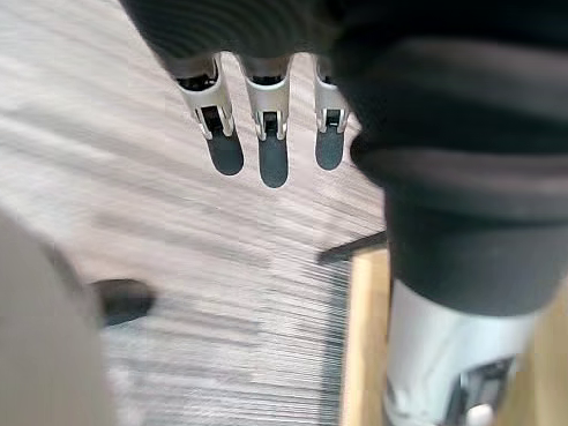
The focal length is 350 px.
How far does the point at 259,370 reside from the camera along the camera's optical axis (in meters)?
0.573

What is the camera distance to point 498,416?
36.9 centimetres

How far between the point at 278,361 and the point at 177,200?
1.083ft

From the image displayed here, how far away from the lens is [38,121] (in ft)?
1.670

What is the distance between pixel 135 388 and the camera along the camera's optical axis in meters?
0.473

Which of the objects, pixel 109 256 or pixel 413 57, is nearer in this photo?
pixel 413 57

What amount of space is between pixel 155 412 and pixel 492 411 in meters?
0.528

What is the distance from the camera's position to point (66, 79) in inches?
21.51

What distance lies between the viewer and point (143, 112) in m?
0.595

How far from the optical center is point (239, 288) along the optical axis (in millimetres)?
596

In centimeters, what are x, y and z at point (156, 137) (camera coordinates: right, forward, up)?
(-21.4, 59.4, 12.5)

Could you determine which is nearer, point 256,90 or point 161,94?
point 256,90

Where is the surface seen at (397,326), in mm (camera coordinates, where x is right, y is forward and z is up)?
(23, 68, -23)

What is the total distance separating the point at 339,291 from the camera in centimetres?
71.1

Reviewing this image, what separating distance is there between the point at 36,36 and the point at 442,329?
2.248ft

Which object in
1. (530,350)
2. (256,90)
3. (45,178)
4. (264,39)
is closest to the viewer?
(264,39)

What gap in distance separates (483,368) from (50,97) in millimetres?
633

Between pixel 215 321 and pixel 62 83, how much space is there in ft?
1.421

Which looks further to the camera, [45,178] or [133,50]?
[133,50]

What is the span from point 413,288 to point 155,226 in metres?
0.540

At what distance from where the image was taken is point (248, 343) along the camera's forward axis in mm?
576

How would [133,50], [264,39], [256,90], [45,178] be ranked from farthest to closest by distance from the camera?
[133,50], [45,178], [256,90], [264,39]

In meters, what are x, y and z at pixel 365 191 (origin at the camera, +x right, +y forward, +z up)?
(0.195, 0.835, 0.051)
